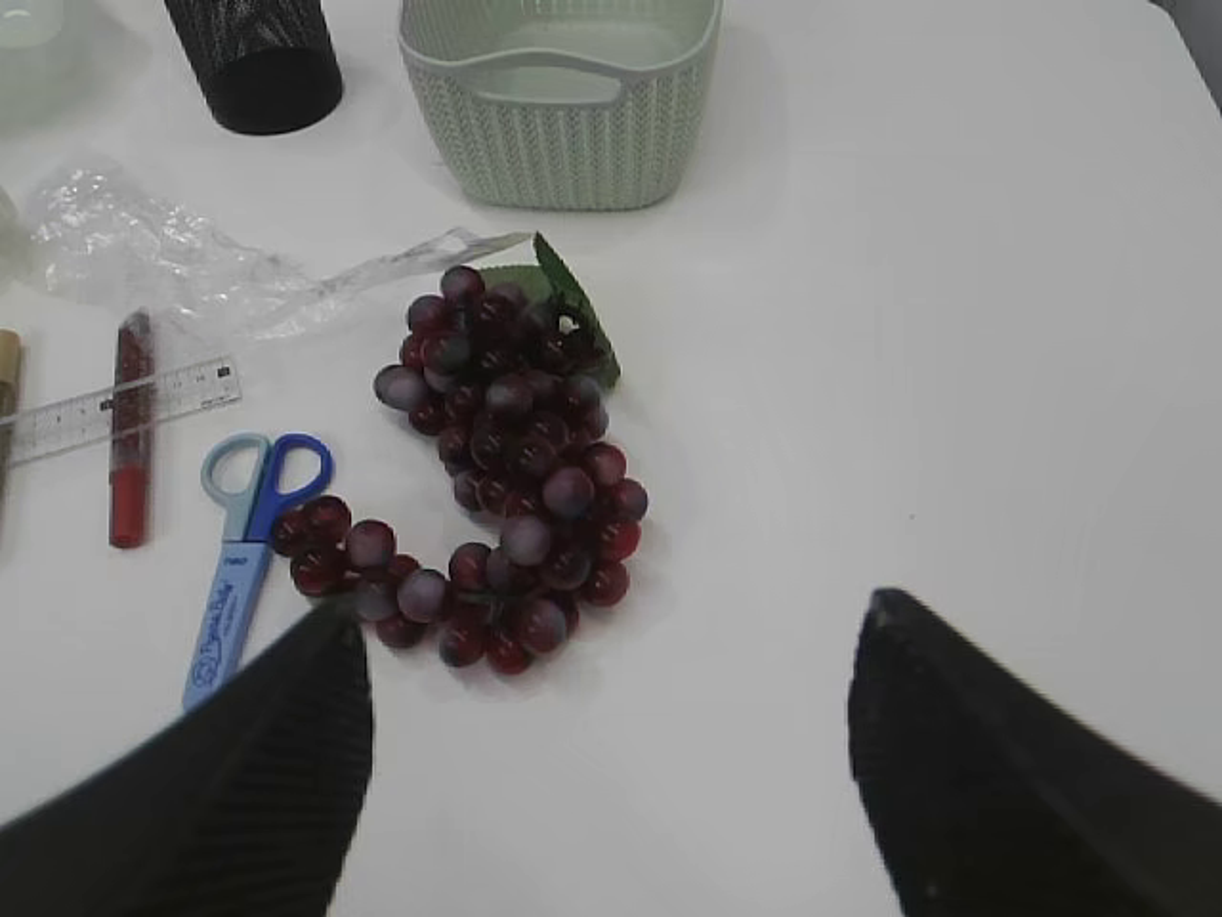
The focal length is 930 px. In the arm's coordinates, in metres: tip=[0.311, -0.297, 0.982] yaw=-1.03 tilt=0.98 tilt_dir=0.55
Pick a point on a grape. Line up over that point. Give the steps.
Grape: pixel (501, 480)
Going straight down, the gripper lands at: (607, 855)
Offset right in the image ≈ -0.038 m
Offset up in the image ≈ 0.124 m
Image right, in the arm's axes = (cos(yaw), sin(yaw)) = (cos(-1.03), sin(-1.03)) = (0.515, -0.857)
Image up, in the arm's axes = (-sin(yaw), cos(yaw)) = (0.857, 0.515)
Move = offset right × image right + offset up × image up = -0.038 × (0.515, -0.857) + 0.124 × (0.857, 0.515) = (0.087, 0.096) m
Target = tip + move = (0.311, -0.297) + (0.087, 0.096) = (0.398, -0.201) m
Distance to move = √(0.087² + 0.096²) = 0.130 m
Lined up already (within 0.02 m)? 0.130 ≥ 0.02, so no
